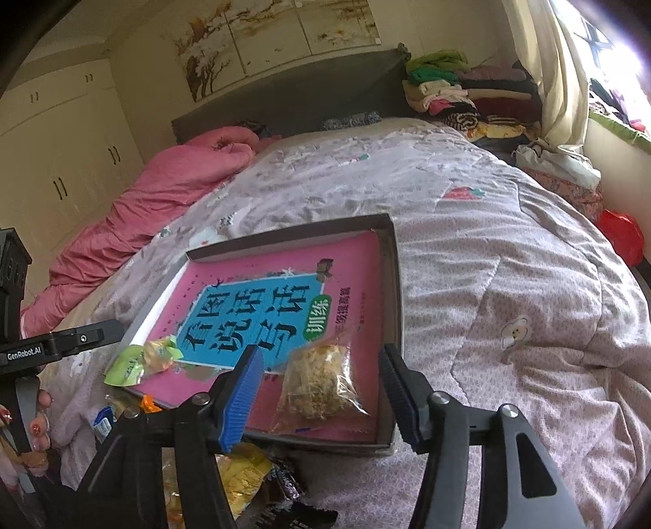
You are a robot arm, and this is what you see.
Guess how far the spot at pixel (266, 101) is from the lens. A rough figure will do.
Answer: about 160 cm
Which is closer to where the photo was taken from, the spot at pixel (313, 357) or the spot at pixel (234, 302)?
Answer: the spot at pixel (313, 357)
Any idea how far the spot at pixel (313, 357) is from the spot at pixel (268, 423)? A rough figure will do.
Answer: about 6 cm
